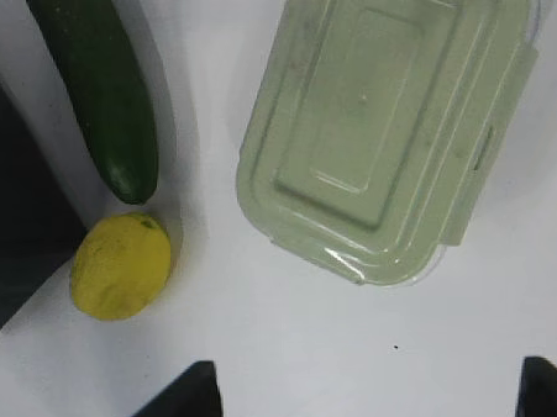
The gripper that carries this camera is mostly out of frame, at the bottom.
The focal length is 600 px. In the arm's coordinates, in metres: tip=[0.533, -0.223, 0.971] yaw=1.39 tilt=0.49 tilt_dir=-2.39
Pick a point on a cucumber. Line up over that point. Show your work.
Cucumber: pixel (87, 37)
Where the gripper would land: (508, 274)
Offset right in the image ≈ -0.218 m
Offset up in the image ≈ 0.120 m
Image right, in the arm's axes = (cos(yaw), sin(yaw)) = (cos(1.39), sin(1.39)) = (0.180, 0.984)
Image up, in the arm's axes = (-sin(yaw), cos(yaw)) = (-0.984, 0.180)
Move = offset right * image right + offset up * image up = -0.218 * (0.180, 0.984) + 0.120 * (-0.984, 0.180) = (-0.157, -0.193) m
Goal = tip + move = (0.533, -0.223) + (-0.157, -0.193) = (0.376, -0.416) m
Distance to move = sqrt((-0.157)^2 + (-0.193)^2) = 0.249 m
Already lined up (within 0.02 m)? 0.249 >= 0.02, so no
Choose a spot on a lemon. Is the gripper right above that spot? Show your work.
Lemon: pixel (122, 259)
Where the gripper would land: (508, 274)
Offset right in the image ≈ -0.198 m
Offset up in the image ≈ 0.003 m
Image right, in the arm's axes = (cos(yaw), sin(yaw)) = (cos(1.39), sin(1.39)) = (0.180, 0.984)
Image up, in the arm's axes = (-sin(yaw), cos(yaw)) = (-0.984, 0.180)
Move = offset right * image right + offset up * image up = -0.198 * (0.180, 0.984) + 0.003 * (-0.984, 0.180) = (-0.039, -0.194) m
Goal = tip + move = (0.533, -0.223) + (-0.039, -0.194) = (0.494, -0.417) m
Distance to move = sqrt((-0.039)^2 + (-0.194)^2) = 0.198 m
Lined up (within 0.02 m)? 0.198 >= 0.02, so no
